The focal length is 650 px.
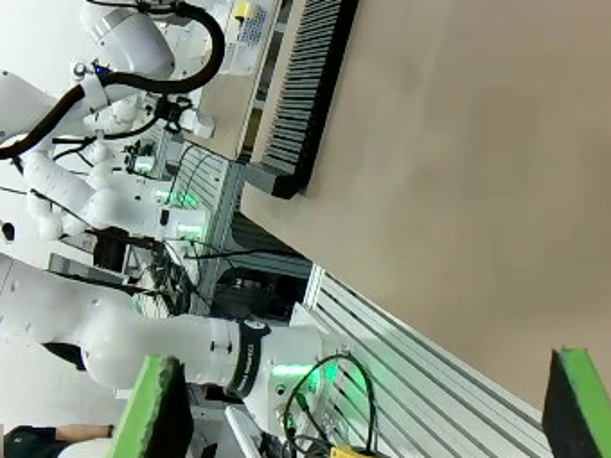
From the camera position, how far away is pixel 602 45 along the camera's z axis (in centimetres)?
41.4

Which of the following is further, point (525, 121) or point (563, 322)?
point (525, 121)

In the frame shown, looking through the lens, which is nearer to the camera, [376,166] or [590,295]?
[590,295]

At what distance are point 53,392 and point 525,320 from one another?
4.977 meters

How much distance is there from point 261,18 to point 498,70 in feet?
5.284

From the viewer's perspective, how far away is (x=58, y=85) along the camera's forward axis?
4.882 metres

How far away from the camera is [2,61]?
15.343ft

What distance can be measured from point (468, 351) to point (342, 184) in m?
0.346

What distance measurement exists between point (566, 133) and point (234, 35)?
1.934 meters

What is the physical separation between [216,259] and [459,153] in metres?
1.608

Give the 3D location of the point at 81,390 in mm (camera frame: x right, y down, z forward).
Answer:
(-1819, 1325, 4939)

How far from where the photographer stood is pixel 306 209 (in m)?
0.892

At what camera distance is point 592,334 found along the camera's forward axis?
38.0cm

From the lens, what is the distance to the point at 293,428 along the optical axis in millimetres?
1035

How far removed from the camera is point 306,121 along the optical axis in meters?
0.896

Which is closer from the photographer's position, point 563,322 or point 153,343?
point 563,322

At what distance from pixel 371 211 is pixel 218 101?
5.901 feet

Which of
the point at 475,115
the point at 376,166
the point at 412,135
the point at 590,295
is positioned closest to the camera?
the point at 590,295

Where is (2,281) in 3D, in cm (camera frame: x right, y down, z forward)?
(-44.3, 8.1, 87.4)

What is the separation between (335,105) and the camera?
2.845ft

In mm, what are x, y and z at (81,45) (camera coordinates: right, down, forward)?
(-1821, -1446, 4854)

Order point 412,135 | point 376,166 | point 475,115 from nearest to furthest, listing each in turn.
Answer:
point 475,115, point 412,135, point 376,166

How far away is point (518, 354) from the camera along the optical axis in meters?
0.444
